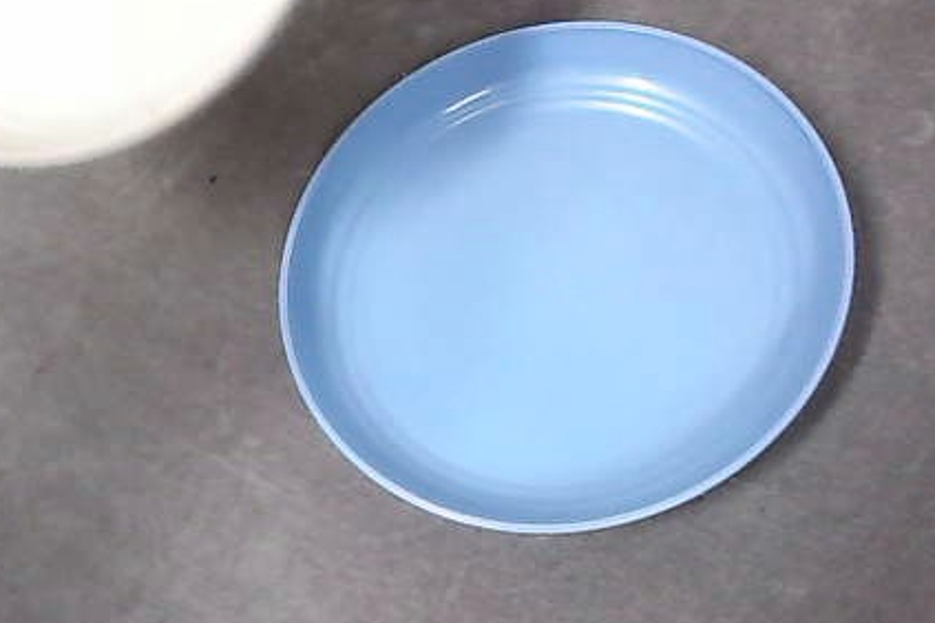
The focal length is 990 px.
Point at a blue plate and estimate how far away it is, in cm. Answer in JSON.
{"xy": [569, 270], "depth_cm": 37.2}
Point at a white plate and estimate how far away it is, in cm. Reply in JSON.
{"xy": [38, 14], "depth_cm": 38.4}
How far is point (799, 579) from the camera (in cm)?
32.4
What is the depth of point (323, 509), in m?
0.371
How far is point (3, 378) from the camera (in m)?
0.424
